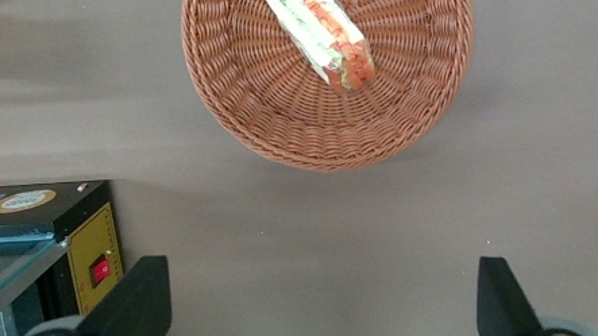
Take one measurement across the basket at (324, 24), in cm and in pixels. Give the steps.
Real span ≈ 29.0 cm
Edge pixels: (182, 24), (471, 24)
Span in pixels = 471 - 182 = 289 px
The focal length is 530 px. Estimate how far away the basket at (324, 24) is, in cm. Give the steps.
Depth = focal length · real span / span in pixels = 530 · 29.0 / 289 = 53.2 cm
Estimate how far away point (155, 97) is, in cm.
59.7
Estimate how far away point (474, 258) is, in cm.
64.4
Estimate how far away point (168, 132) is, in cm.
60.6
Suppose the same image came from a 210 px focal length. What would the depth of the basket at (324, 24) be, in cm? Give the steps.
Depth = focal length · real span / span in pixels = 210 · 29.0 / 289 = 21.1 cm
